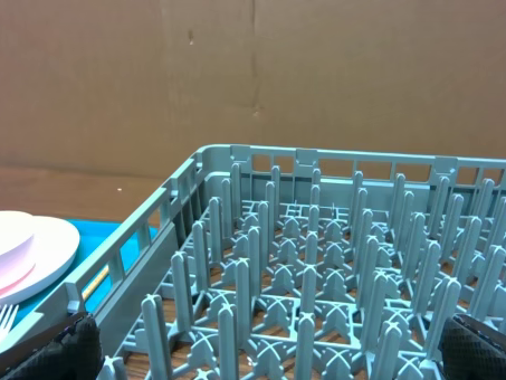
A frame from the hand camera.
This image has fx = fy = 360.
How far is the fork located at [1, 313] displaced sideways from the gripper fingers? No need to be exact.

left 0.25 m

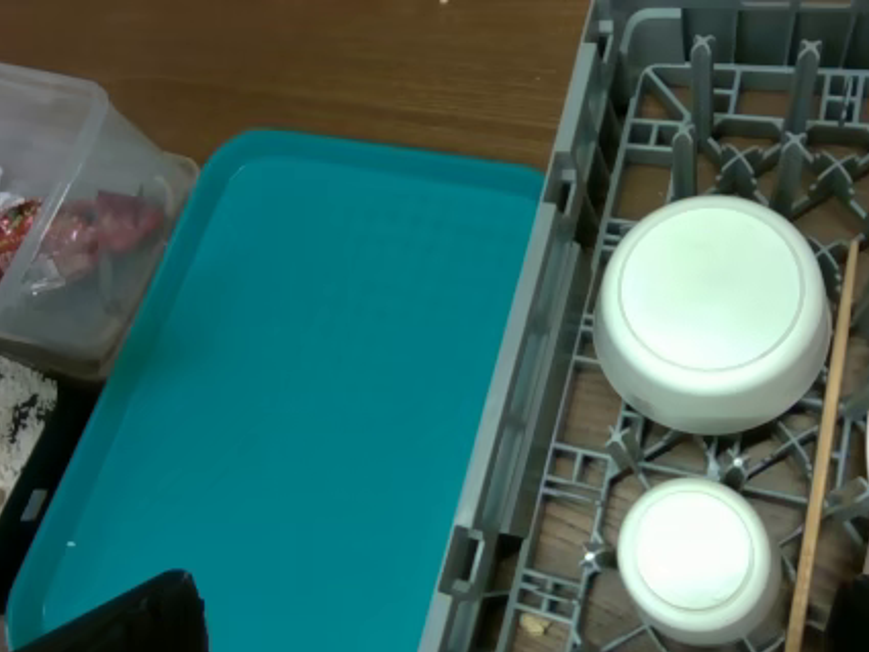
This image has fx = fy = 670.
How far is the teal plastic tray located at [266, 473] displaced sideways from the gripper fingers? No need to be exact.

left 0.17 m

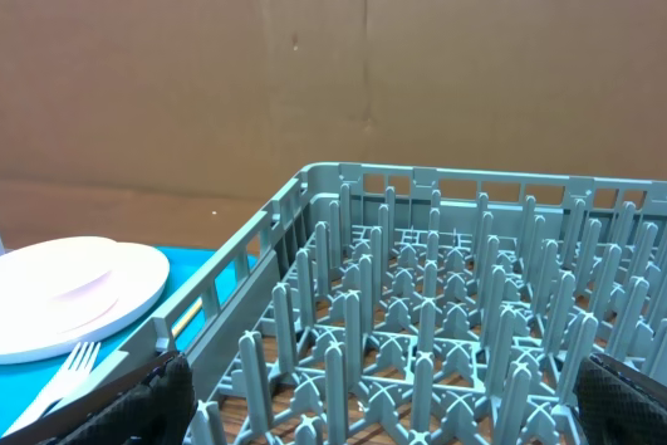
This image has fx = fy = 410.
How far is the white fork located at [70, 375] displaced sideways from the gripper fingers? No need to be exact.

left 0.25 m

